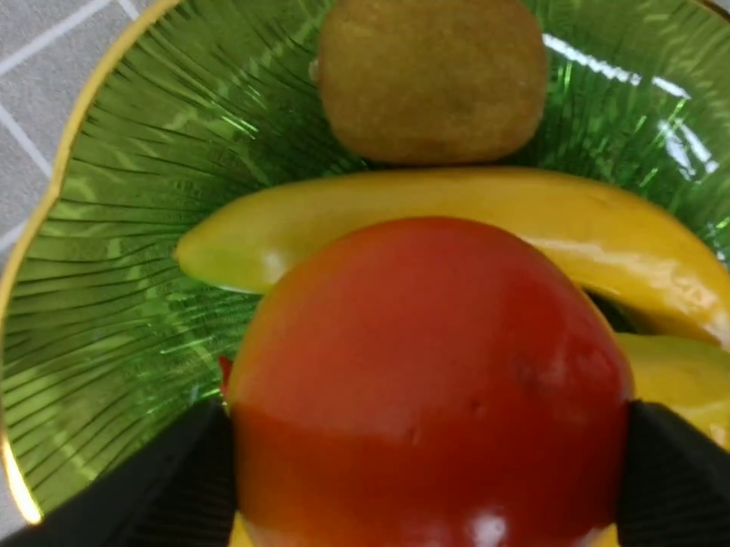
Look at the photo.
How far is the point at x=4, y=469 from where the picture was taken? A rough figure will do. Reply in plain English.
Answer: About 7 in from the camera.
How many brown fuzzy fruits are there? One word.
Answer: One
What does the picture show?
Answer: A gripper holds a shiny red and orange fruit over a green glass dish with a brown fuzzy fruit and yellow fruit in it.
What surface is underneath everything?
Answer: It is a grey surface with pale lines, like tiles.
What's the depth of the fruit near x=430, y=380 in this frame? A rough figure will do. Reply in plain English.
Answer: Approximately 4 in.
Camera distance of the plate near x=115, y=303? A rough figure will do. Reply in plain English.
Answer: 8 in or so.
